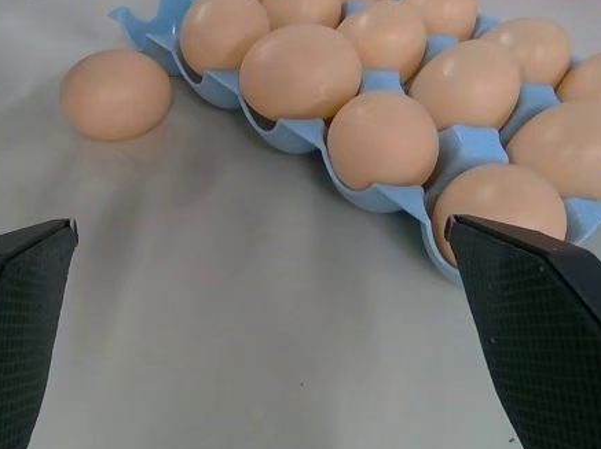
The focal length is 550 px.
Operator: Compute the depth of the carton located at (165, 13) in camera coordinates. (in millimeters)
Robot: about 308 millimeters
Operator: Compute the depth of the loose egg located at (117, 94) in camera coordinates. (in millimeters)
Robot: about 242 millimeters
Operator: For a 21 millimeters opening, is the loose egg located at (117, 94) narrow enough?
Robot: no
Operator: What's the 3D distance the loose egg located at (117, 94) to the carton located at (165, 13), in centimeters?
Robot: about 8.9 centimeters
